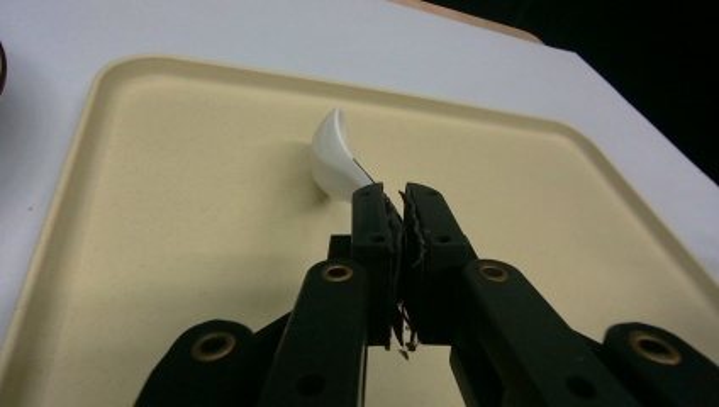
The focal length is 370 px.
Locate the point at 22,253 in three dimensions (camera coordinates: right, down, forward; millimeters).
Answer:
(-123, 18, 133)

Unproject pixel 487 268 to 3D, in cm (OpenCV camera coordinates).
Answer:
(2.6, 1.3, 7.5)

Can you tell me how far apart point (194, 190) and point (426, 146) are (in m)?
0.16

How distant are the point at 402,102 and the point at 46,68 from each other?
0.21 meters

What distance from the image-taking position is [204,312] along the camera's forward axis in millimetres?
140

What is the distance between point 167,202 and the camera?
164mm

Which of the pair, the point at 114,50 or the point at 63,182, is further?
the point at 114,50

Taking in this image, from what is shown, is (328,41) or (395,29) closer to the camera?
(328,41)

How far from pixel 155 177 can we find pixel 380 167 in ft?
0.41

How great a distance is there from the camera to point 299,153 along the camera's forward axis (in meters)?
0.21

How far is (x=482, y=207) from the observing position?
0.781 feet

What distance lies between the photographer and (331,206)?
7.72 inches

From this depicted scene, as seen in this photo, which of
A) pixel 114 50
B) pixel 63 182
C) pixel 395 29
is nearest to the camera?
pixel 63 182

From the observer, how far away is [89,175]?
158 millimetres

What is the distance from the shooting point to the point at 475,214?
0.759 feet

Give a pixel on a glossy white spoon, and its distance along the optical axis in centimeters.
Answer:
(334,156), 16.0 centimeters

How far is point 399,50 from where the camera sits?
1.164 ft

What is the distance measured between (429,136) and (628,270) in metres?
0.16
